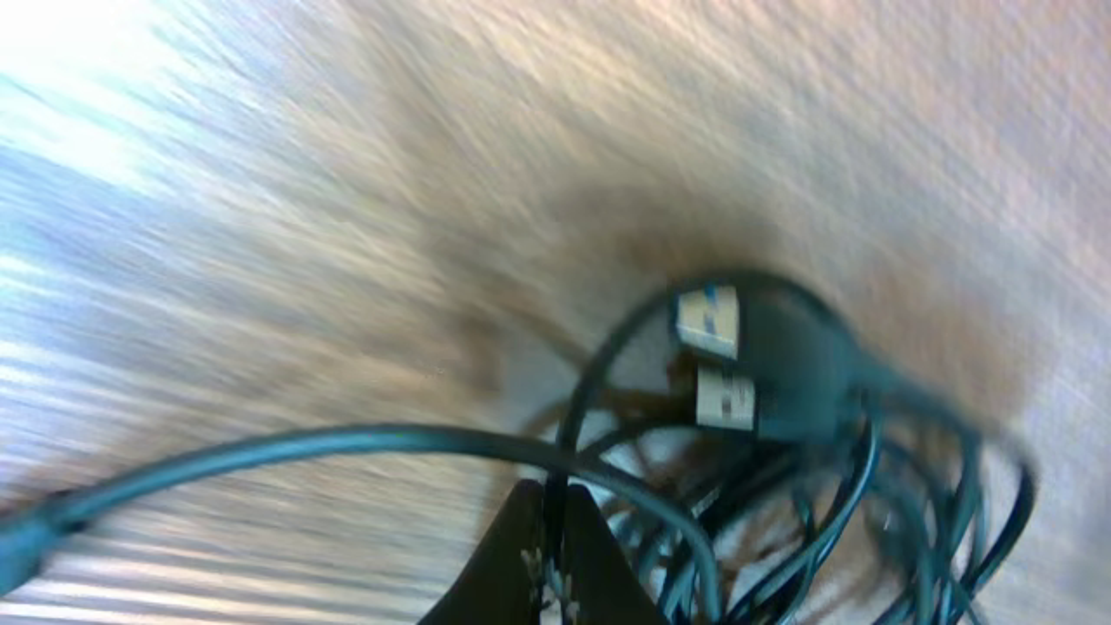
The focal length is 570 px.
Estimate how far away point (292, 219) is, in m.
0.085
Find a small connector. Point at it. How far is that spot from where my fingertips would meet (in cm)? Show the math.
Where the fingertips would meet: pixel (551, 513), depth: about 9.5 cm
Small connector: pixel (707, 309), depth: about 11.7 cm
Ahead = object depth - fingertip depth = 11.7 - 9.5 = 2.2 cm
Right of the fingertips: about 3.2 cm
Down from the fingertips: about -3.5 cm
Distance = sqrt(ahead^2 + right^2 + down^2) = sqrt(2.2^2 + 3.2^2 + (-3.5)^2) = 5.2 cm
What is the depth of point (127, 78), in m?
0.073
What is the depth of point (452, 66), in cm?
8.6
